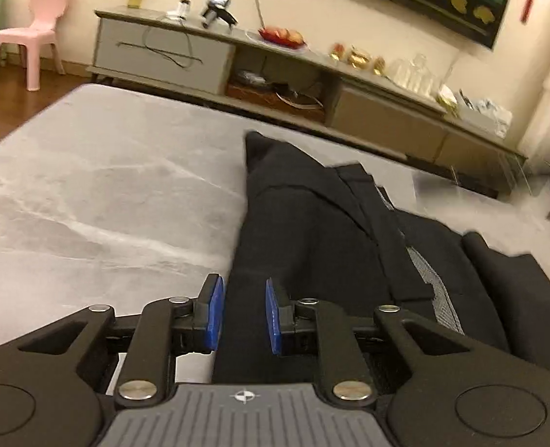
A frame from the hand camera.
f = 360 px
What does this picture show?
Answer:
A robot gripper is held over a pale grey table with dark fabric lying on it, and a low cabinet and a pink chair are in the background.
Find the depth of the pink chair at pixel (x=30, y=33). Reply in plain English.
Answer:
In camera coordinates, the pink chair at pixel (x=30, y=33) has a depth of 1.3 metres.
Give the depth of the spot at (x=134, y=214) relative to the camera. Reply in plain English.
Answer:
The camera sees the spot at (x=134, y=214) at a depth of 0.3 metres.
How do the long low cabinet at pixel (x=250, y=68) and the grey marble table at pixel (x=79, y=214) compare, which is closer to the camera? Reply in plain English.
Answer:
Of the long low cabinet at pixel (x=250, y=68) and the grey marble table at pixel (x=79, y=214), the camera is closer to the grey marble table.
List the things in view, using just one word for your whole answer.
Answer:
Furnishings
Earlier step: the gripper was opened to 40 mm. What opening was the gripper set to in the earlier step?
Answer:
40 mm
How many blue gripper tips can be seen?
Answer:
Two blue tips
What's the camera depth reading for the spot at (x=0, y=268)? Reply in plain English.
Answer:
Along the camera's viewing axis, the spot at (x=0, y=268) is 0.2 metres out.
